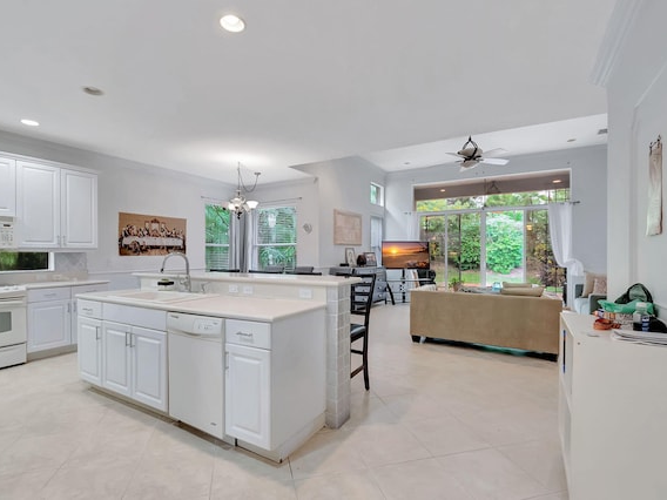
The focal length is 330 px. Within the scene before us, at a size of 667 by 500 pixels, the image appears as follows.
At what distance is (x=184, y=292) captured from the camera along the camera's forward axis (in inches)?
121

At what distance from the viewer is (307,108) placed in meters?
3.25

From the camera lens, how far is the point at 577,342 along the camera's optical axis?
4.88ft

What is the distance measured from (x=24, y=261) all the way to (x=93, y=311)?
229cm

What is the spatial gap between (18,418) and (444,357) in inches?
160

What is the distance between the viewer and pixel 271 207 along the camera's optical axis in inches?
277

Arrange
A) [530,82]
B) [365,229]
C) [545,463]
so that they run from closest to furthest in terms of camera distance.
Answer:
[545,463] → [530,82] → [365,229]

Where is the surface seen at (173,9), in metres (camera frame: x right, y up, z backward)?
(-0.92, 1.38, -1.88)

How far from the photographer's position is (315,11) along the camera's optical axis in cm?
193

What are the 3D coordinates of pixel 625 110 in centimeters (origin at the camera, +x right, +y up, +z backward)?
(193, 92, -227)

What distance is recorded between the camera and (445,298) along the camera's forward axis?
14.7 feet

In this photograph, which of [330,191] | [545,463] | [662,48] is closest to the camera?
[662,48]

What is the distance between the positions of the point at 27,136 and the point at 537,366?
21.7 feet

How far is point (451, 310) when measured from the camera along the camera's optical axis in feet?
14.6

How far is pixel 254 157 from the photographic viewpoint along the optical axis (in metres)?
4.98

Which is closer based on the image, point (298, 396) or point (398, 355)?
point (298, 396)

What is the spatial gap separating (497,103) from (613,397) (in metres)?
2.70

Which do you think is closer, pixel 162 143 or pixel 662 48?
pixel 662 48

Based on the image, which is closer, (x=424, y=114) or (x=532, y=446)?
(x=532, y=446)

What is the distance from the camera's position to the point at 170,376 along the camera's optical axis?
91.1 inches

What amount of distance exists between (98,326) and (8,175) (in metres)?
2.47

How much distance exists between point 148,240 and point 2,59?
11.0ft

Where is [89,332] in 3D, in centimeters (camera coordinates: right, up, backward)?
(-213, -72, -283)
